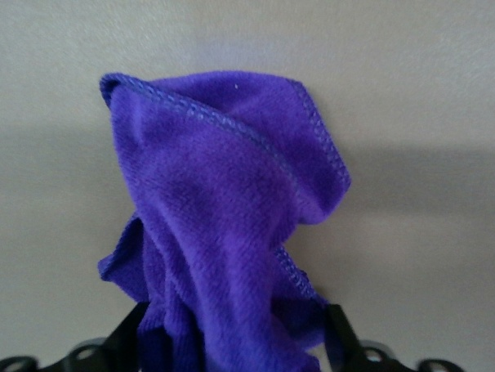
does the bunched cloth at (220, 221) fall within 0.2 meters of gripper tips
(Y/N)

Y

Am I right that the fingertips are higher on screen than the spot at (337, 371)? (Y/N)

Y

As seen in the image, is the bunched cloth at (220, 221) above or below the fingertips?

above

